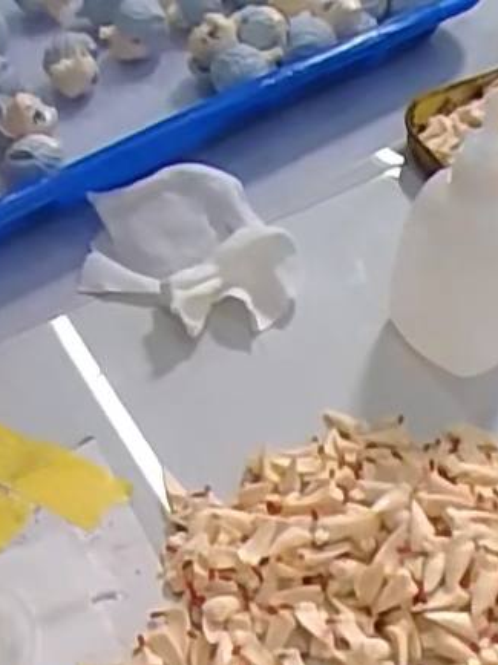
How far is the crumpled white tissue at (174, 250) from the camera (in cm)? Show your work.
Opposite edges: (79, 277), (295, 277)
Real size ≈ 7.9 cm
Size in pixels = 295 − 79 = 216 px
Focal length ≈ 930 px
Depth = focal length × real size / size in pixels = 930 × 7.9 / 216 = 34.0 cm
